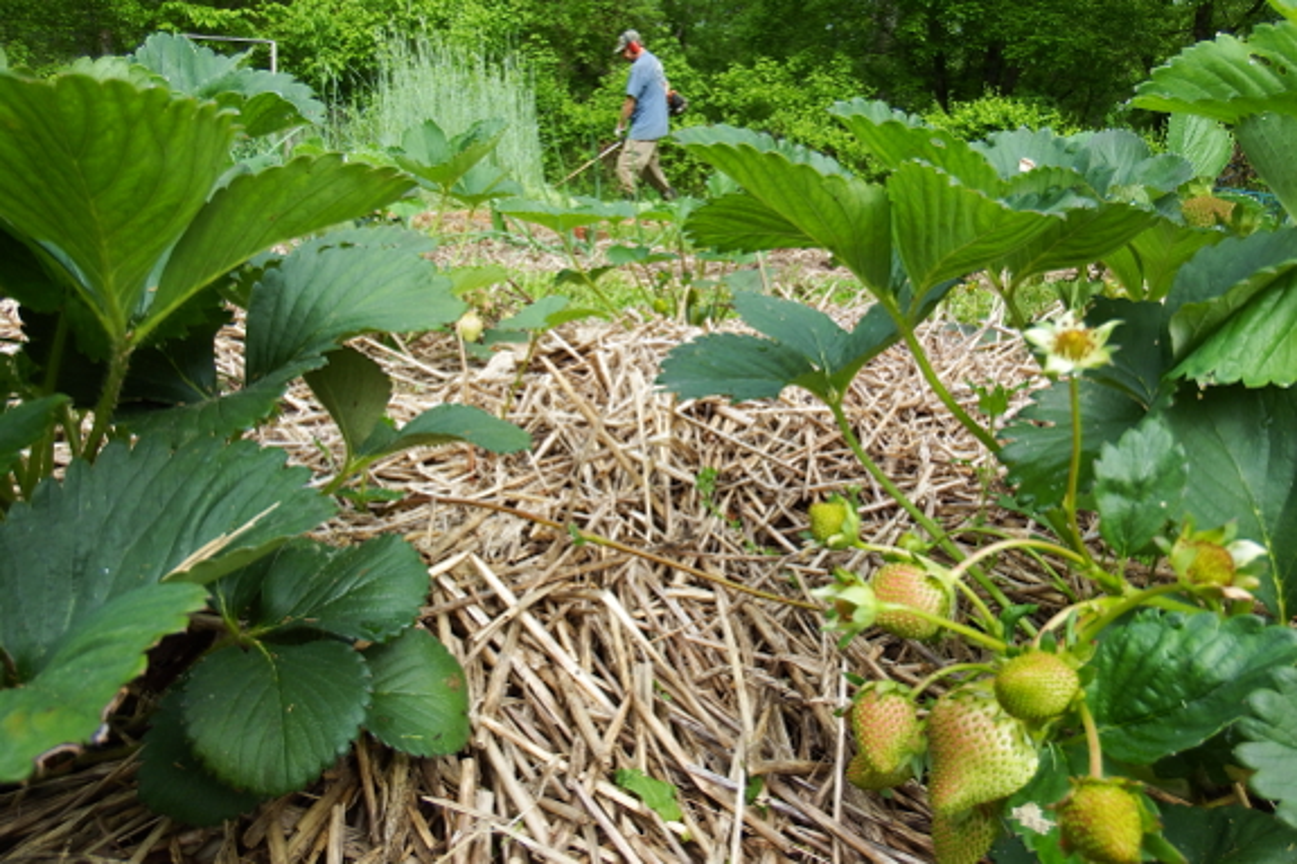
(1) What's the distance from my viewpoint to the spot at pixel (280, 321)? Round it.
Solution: 38 cm
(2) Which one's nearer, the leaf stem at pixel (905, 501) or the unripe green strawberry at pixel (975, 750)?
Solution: The unripe green strawberry
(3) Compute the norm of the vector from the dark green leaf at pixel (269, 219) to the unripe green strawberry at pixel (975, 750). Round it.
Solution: 23 cm
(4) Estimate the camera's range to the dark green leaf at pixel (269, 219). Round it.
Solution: 33 cm
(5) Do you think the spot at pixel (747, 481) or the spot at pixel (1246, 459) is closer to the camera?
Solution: The spot at pixel (1246, 459)
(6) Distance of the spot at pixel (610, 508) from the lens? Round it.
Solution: 48 cm
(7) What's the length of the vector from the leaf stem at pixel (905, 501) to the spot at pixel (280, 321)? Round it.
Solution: 20 cm
